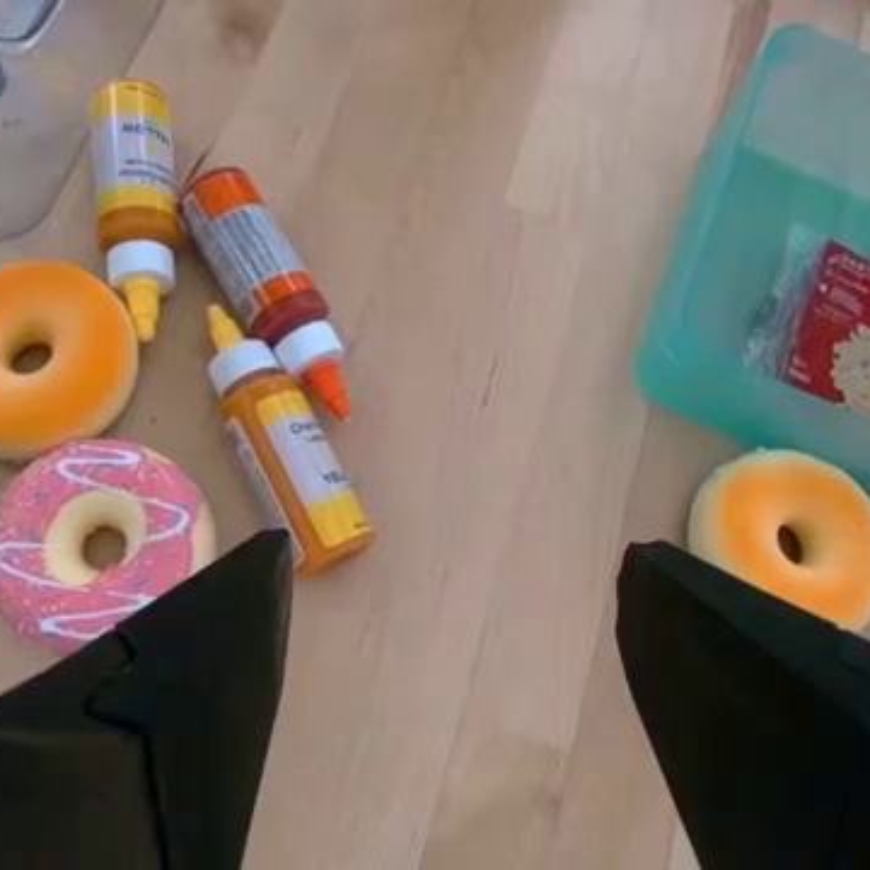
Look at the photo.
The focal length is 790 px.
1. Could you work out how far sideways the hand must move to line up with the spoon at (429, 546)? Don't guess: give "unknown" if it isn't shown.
unknown
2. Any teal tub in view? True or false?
True
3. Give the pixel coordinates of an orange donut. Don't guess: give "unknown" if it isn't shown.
(786, 532)
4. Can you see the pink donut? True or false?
True
